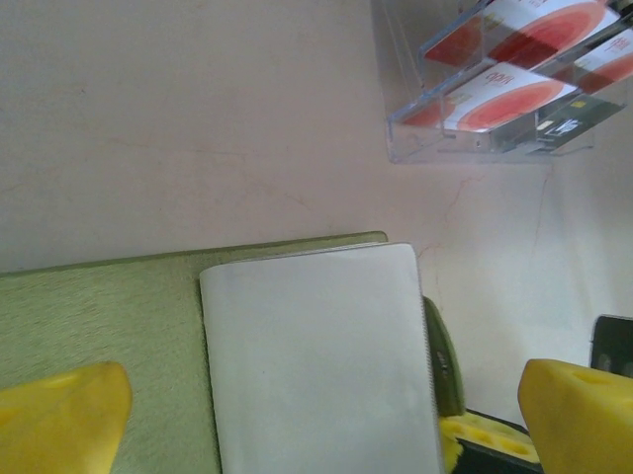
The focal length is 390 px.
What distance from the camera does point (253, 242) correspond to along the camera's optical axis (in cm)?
14.4

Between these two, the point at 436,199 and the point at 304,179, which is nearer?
the point at 304,179

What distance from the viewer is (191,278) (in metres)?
0.13

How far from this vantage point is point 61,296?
106 mm

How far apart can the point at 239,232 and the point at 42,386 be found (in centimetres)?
7.6

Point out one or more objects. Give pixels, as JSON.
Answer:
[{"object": "clear tray", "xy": [406, 133]}]

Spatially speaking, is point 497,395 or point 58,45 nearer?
point 58,45

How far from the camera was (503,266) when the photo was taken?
259 millimetres

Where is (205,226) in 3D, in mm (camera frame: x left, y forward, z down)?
(38, 133, -3)

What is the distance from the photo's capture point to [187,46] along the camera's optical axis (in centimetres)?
13.2

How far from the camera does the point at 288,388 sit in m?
0.12

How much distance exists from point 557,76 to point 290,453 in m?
0.24

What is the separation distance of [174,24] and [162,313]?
96 mm

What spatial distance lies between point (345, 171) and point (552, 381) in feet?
0.38

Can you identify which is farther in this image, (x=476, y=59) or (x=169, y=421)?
(x=476, y=59)

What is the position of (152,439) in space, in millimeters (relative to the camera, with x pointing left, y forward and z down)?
(51, 119, 63)

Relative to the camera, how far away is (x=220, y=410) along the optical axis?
0.13 meters

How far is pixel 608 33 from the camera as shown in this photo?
7.73 inches
